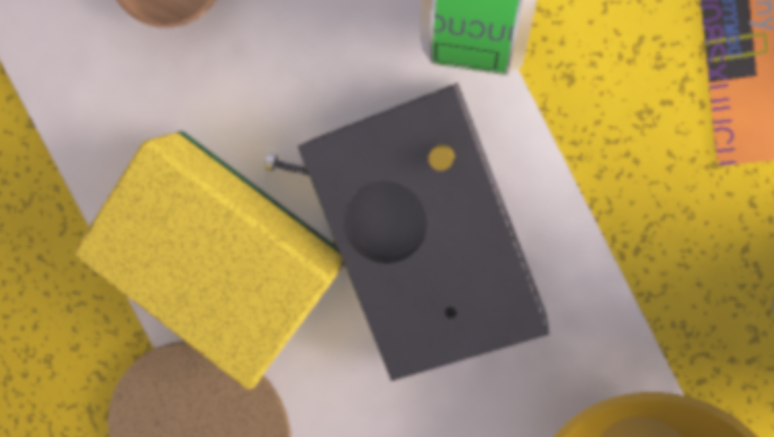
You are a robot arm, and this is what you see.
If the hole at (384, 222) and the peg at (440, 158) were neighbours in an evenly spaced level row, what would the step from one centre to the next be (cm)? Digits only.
4
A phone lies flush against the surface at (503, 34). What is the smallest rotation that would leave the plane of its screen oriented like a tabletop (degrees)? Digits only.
43
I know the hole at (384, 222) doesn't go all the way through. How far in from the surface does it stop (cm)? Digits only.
1
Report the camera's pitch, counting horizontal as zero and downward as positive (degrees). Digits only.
74
